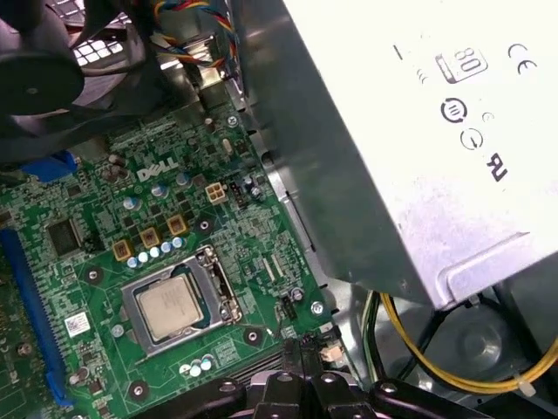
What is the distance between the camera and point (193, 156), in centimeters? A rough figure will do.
23 centimeters
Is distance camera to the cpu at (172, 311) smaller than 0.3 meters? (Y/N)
Y
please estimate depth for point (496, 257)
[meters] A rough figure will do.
0.08 meters
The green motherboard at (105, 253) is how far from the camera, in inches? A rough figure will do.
9 inches
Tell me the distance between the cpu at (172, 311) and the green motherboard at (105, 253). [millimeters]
57 millimeters
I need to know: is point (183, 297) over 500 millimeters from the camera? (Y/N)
N
